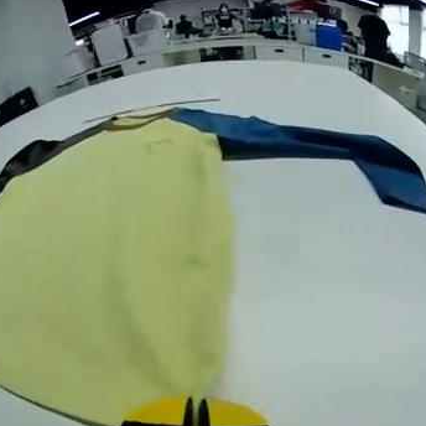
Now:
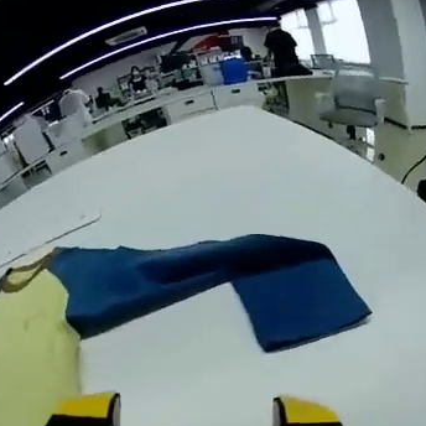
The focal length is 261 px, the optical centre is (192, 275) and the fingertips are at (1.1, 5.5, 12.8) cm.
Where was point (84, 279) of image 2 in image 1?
[220, 125]
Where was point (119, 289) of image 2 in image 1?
[261, 135]
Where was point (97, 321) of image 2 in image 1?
[239, 149]
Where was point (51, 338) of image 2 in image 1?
[187, 154]
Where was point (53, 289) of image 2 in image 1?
[182, 128]
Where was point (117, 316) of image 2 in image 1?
[257, 152]
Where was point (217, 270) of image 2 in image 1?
[346, 149]
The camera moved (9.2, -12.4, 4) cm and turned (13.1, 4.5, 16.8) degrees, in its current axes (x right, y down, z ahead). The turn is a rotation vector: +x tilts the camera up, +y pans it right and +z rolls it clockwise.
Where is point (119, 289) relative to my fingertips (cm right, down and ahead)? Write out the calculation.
Match in image 1: (261, 135)
Lens distortion: too large to triangulate
Estimated depth ≈ 25.8 cm
Right of the camera ≈ -7.4 cm
Down from the camera ≈ 1.3 cm
Offset = (right, down, depth) - fingertips = (-7.4, 1.3, 25.8) - (1.1, 5.5, 12.8) = (-8.5, -4.2, 13.0) cm
Would the fingertips close on that exact spot? no
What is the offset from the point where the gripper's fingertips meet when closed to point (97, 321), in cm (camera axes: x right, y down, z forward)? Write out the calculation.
Match in image 1: (239, 149)
Lens distortion: too large to triangulate
Estimated depth ≈ 23.2 cm
Right of the camera ≈ -9.0 cm
Down from the camera ≈ 4.3 cm
Offset = (right, down, depth) - fingertips = (-9.0, 4.3, 23.2) - (1.1, 5.5, 12.8) = (-10.1, -1.2, 10.4) cm
Would the fingertips close on that exact spot? no
